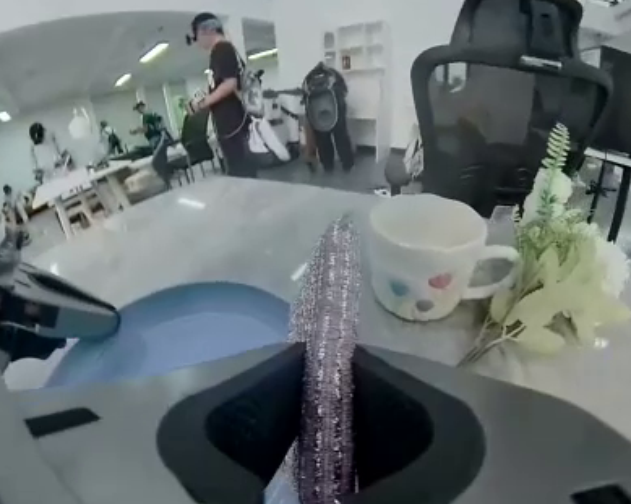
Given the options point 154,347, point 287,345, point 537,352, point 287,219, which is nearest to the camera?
point 287,345

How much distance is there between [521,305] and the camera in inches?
6.27

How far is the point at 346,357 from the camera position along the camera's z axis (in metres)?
0.099

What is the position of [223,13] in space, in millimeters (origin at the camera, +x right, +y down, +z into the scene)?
(-1462, -3536, 2620)

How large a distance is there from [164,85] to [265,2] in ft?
7.627

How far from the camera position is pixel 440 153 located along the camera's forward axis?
544 millimetres

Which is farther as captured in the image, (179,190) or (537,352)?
(179,190)

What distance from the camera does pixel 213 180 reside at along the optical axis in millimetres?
674

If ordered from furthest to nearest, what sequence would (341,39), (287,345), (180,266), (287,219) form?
(341,39) > (287,219) > (180,266) > (287,345)

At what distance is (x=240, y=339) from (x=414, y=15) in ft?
12.463

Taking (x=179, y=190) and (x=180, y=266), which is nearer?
(x=180, y=266)

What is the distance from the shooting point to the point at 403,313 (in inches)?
8.46

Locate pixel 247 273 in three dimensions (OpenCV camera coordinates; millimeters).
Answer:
(-86, 27, 308)

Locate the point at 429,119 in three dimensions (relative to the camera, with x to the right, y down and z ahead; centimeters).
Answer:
(26.6, -30.9, 49.2)

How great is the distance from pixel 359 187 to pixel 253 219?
7.664ft

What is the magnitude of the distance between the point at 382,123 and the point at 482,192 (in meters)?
3.060

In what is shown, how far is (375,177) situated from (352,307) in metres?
2.914

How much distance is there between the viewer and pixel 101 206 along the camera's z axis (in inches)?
75.47

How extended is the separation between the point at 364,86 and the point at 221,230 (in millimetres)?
3527

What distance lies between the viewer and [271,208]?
0.464m

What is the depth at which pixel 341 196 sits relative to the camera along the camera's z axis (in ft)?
1.554

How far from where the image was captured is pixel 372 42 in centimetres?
258.2

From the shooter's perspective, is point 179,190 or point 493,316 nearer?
point 493,316
